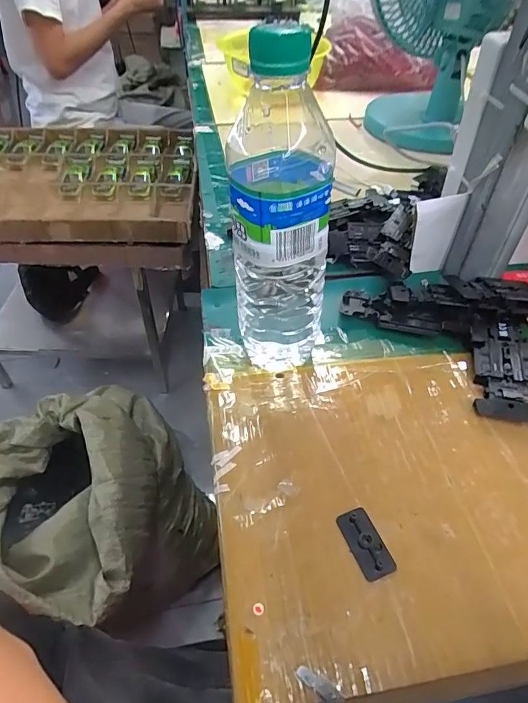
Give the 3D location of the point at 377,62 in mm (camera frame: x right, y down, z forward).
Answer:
(202, -516, 800)

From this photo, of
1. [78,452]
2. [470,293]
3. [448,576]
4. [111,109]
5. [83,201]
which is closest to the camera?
[448,576]

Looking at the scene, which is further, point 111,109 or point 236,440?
point 111,109

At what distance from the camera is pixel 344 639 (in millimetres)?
238

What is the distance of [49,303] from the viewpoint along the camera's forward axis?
1450mm

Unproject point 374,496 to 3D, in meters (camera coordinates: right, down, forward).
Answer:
(0.072, 0.095, 0.294)

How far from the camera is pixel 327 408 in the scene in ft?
1.120

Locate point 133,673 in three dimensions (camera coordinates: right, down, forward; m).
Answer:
(-0.110, 0.271, 0.378)

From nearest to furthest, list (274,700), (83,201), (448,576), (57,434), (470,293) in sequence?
(274,700) < (448,576) < (470,293) < (57,434) < (83,201)

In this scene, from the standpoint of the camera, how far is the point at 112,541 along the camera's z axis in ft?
2.126

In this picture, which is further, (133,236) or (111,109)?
(111,109)

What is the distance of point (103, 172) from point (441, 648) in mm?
1062

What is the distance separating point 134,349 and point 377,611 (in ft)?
3.573

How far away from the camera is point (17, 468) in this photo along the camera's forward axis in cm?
78.1

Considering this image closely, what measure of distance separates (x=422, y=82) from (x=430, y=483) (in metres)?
0.813

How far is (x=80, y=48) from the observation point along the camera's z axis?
1.093 m

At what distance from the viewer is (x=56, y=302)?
4.767 feet

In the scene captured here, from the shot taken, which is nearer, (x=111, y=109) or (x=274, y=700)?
(x=274, y=700)

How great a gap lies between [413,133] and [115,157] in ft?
2.276

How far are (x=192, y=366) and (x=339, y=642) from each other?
1181 millimetres

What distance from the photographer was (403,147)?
0.655m

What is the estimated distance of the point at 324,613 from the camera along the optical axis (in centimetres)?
24.7

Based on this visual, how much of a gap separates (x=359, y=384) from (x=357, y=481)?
0.084m
